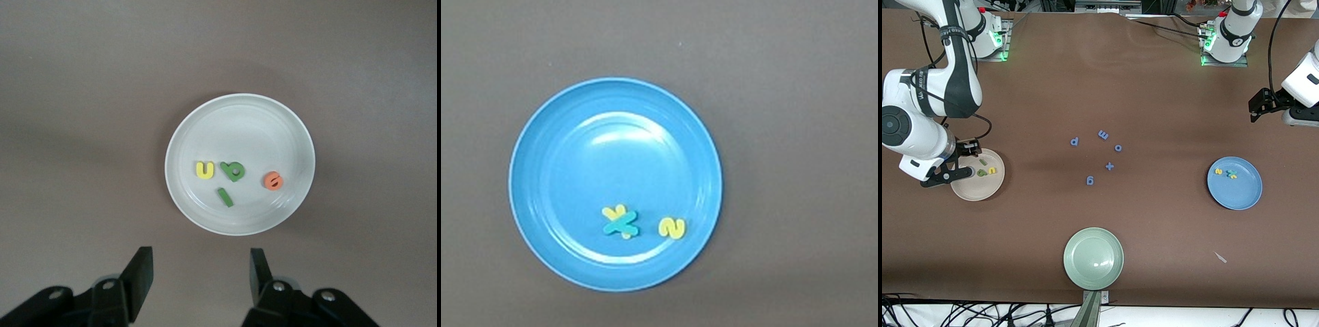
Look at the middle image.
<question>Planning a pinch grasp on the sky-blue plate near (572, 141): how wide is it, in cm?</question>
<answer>roughly 20 centimetres</answer>
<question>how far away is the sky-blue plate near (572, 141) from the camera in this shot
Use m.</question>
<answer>roughly 0.55 metres</answer>
